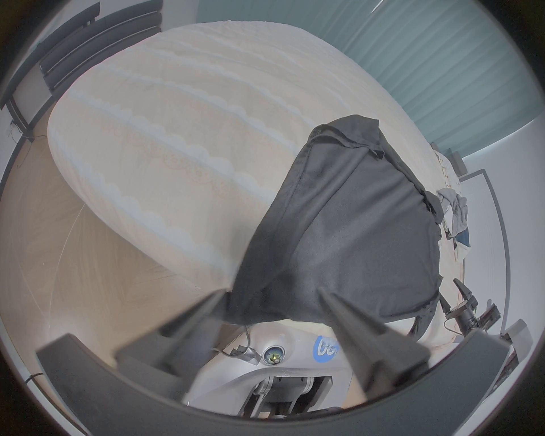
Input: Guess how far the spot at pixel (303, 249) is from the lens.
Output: 14.1 centimeters.
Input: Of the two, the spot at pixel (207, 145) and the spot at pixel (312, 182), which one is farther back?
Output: The spot at pixel (312, 182).
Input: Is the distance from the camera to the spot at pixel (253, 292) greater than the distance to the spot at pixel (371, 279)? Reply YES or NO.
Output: NO.
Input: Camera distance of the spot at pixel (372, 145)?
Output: 23.4 centimeters.
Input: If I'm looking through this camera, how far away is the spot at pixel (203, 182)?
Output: 12.4 centimeters.
